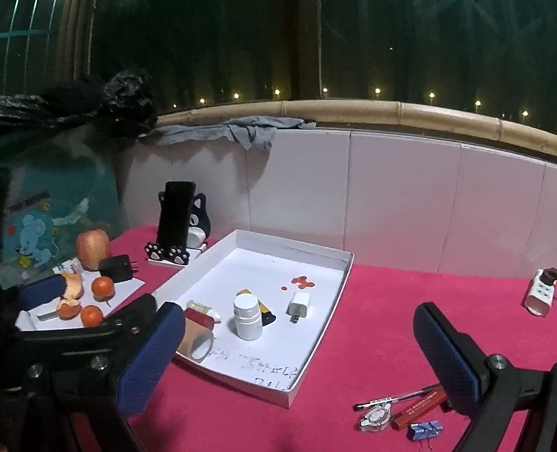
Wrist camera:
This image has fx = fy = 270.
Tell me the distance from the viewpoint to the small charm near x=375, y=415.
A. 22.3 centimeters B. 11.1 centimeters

A

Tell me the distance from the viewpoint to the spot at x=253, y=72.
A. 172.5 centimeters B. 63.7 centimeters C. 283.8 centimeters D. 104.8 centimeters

B

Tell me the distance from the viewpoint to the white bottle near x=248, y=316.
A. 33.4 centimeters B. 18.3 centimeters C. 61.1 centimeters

A

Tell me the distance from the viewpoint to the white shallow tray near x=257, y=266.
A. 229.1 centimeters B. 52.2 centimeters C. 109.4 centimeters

B

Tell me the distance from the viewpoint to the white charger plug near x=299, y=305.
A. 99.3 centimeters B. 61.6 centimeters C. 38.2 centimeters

C

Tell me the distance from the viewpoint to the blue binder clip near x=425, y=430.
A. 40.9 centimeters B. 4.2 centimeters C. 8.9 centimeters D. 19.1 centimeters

D

